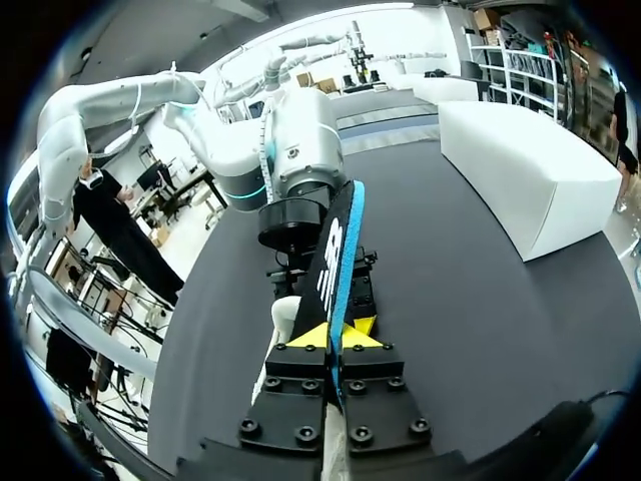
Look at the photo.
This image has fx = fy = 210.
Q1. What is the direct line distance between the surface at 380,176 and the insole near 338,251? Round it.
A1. 40 cm

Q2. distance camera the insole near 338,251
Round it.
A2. 11 cm

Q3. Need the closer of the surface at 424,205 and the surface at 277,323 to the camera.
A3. The surface at 277,323

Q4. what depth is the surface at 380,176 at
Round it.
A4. 46 cm

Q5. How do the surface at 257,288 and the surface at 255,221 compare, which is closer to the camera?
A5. The surface at 257,288

